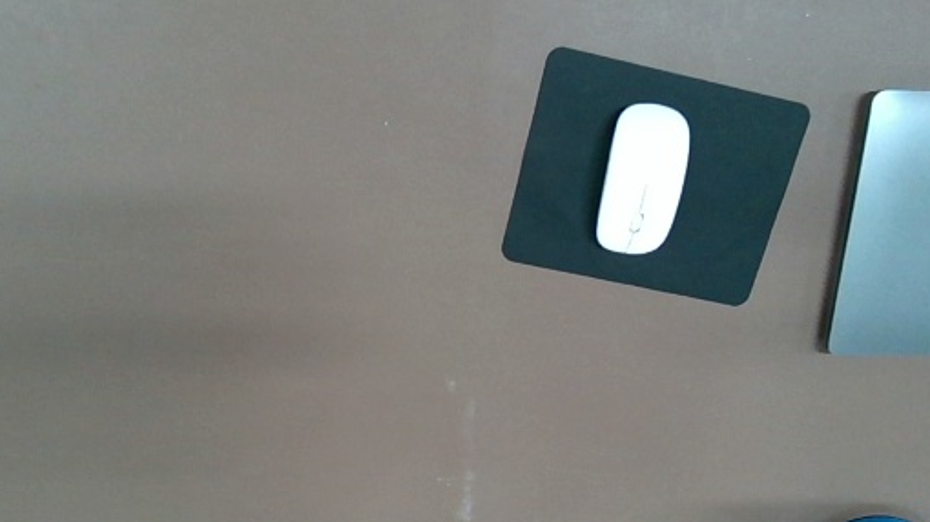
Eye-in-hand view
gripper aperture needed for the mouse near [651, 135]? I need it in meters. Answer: ~0.060 m
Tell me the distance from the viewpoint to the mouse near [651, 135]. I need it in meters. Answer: ~0.516 m
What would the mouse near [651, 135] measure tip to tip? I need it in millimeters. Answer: ~113 mm
